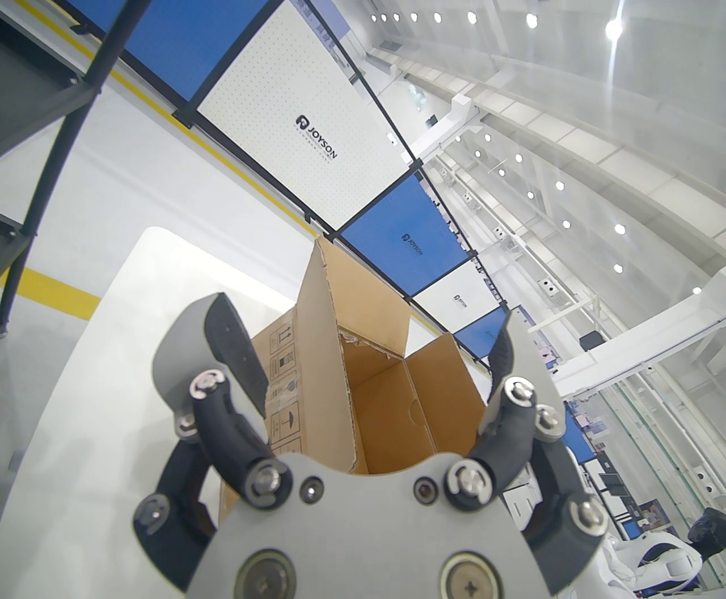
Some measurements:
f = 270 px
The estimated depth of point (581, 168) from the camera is four hundred ninety centimetres.
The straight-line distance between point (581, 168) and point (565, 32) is two hundred twenty-six centimetres.
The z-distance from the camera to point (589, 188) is four hundred ninety-three centimetres.
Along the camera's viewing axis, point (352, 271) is forty-eight centimetres out.
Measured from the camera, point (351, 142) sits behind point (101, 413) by one hundred ninety-two centimetres.
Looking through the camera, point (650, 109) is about three hundred thirty-six centimetres away.
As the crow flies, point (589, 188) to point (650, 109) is one hundred sixty-eight centimetres.
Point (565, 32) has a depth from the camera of three hundred sixty-nine centimetres.
